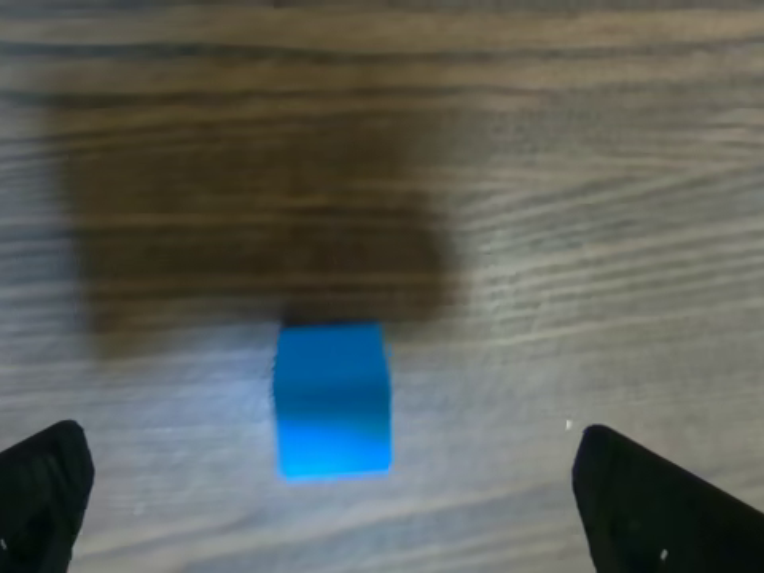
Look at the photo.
In reality, the blue cube is 2.5 centimetres wide.
The longest measurement of the blue cube is around 3.6 centimetres.
